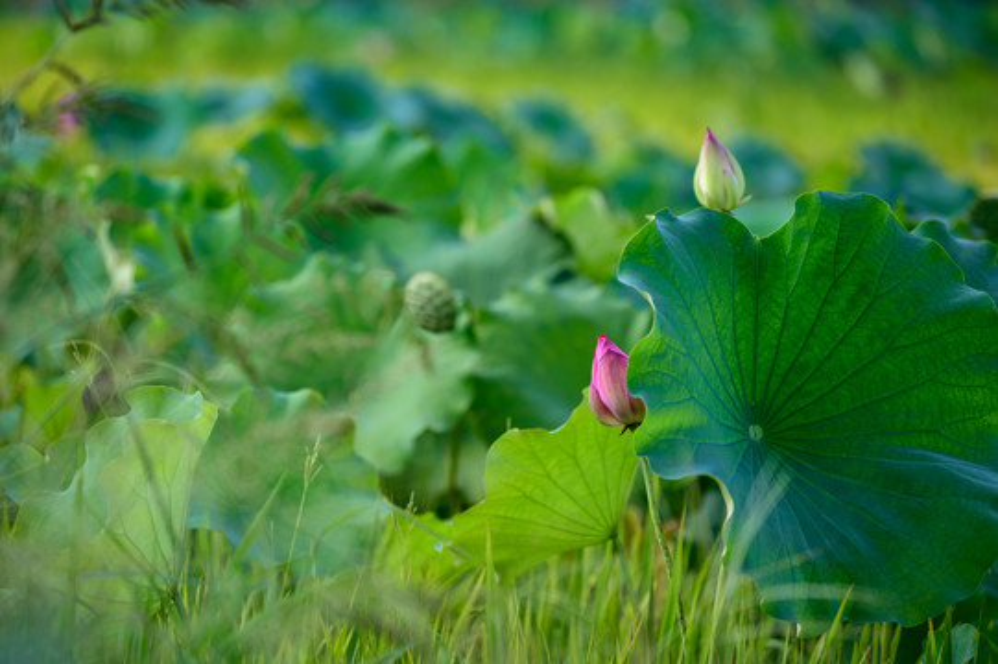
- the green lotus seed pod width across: 9 centimeters
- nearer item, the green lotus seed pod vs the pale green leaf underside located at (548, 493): the pale green leaf underside
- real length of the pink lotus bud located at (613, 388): 10 centimeters
